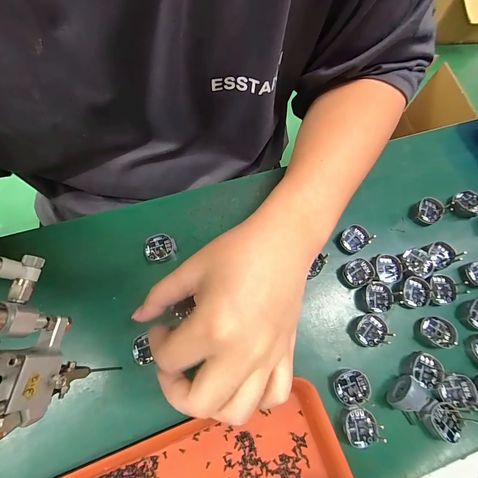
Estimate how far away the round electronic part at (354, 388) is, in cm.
22.5
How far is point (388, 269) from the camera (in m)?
0.26
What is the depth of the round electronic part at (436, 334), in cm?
24.3
